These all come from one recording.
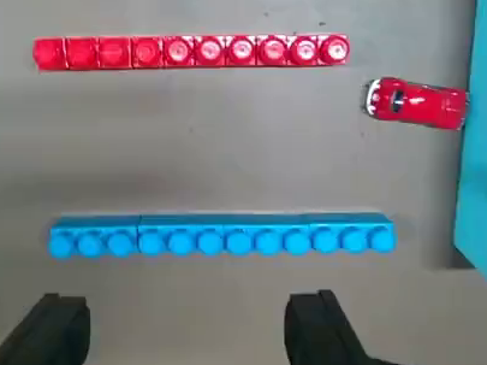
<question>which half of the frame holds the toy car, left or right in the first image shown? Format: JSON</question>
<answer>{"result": "right"}</answer>
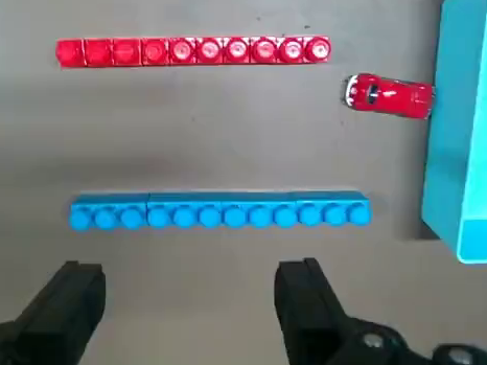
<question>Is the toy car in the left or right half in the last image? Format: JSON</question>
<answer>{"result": "right"}</answer>
